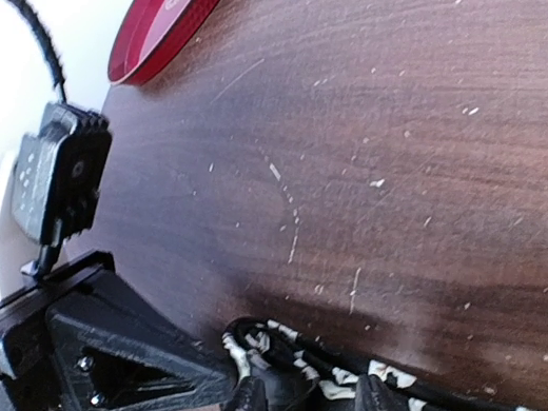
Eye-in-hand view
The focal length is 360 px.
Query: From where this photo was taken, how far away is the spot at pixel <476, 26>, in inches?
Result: 4.7 inches
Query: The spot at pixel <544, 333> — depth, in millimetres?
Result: 83 millimetres
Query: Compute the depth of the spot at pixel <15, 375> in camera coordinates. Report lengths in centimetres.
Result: 10.1 centimetres
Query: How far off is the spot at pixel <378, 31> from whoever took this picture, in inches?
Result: 6.2 inches
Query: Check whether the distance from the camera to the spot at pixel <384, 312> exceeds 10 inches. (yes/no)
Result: no
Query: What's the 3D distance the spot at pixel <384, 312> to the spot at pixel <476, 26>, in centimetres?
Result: 12.3 centimetres
